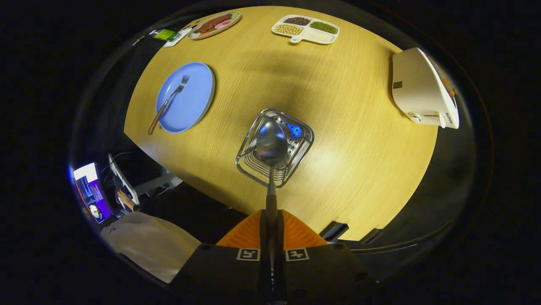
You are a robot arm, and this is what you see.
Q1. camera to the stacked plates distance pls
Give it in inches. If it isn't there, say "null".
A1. null

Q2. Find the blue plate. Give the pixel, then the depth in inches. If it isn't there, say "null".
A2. (192, 106), 10.6 inches

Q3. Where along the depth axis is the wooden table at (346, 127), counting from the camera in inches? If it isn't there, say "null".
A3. 9.3

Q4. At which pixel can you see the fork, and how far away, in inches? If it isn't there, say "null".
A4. (180, 88), 10.1 inches

